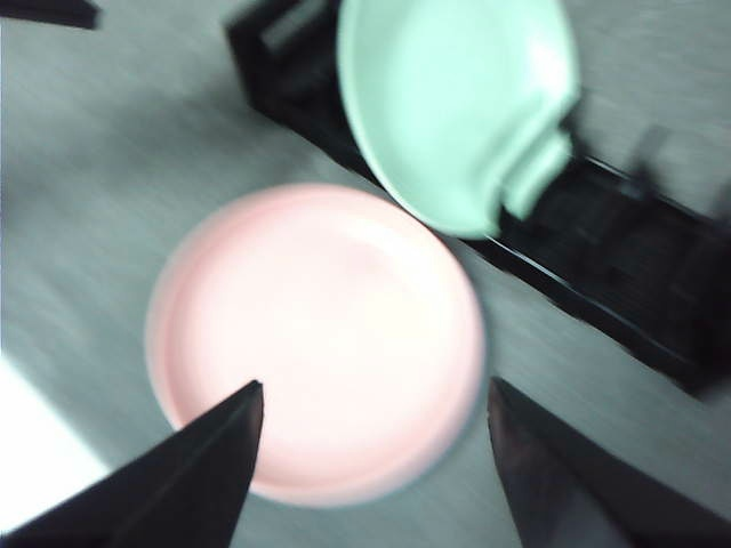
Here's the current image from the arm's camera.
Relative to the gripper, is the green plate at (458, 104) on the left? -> no
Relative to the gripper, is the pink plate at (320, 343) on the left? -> yes
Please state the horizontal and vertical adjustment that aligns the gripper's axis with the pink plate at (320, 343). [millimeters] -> 37 mm left / 98 mm down.
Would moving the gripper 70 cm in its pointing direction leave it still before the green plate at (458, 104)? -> no
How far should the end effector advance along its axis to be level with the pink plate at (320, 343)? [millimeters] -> 202 mm forward.
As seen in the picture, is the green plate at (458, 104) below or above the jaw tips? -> Above.
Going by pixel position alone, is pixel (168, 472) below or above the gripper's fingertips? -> Below.
